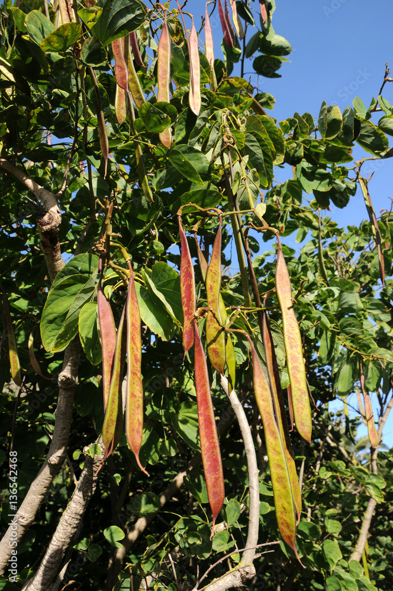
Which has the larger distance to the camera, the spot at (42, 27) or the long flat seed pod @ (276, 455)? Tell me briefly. Probably the spot at (42, 27).
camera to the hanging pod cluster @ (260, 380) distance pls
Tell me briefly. Somewhere near 46.5 centimeters.
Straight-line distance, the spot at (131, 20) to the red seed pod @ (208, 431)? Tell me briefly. About 44.3 centimeters, straight-line.
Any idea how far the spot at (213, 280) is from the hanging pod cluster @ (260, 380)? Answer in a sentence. The distance is about 11.5 centimeters.
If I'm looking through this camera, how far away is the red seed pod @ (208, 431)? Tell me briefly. Close to 44.2 centimeters.
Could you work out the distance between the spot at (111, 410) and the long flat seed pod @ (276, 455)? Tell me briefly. Best guess: 14.3 centimeters.
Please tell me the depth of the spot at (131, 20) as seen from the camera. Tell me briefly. Roughly 57.3 centimeters.
